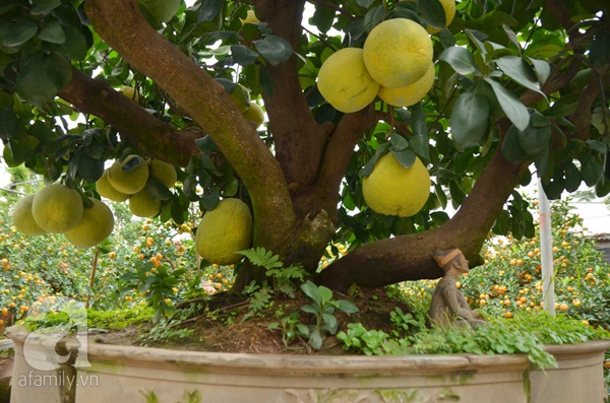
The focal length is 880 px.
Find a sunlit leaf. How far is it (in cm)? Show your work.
Pixel: (470, 119)
Endpoints: (465, 148), (475, 88)
Size in the image = √((475 - 465)² + (148 - 88)²) = 61 px
Actual size ≈ 12.6 cm
Distance = focal length × actual size / size in the image = 880 × 12.6 / 61 = 181.8 cm
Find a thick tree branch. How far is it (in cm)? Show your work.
Pixel: (424, 245)
Endpoints: (332, 287), (528, 163)
Size in the image = √((528 - 332)² + (287 - 163)²) = 232 px
Actual size ≈ 63.2 cm
Distance = focal length × actual size / size in the image = 880 × 63.2 / 232 = 239.7 cm
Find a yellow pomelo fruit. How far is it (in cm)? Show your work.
Pixel: (398, 52)
Endpoints: (375, 79), (421, 25)
Size in the image = √((421 - 375)² + (79 - 25)²) = 71 px
Actual size ≈ 15.4 cm
Distance = focal length × actual size / size in the image = 880 × 15.4 / 71 = 190.9 cm
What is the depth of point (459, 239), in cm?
240.9
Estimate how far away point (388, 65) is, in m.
1.94
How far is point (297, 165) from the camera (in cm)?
249.6
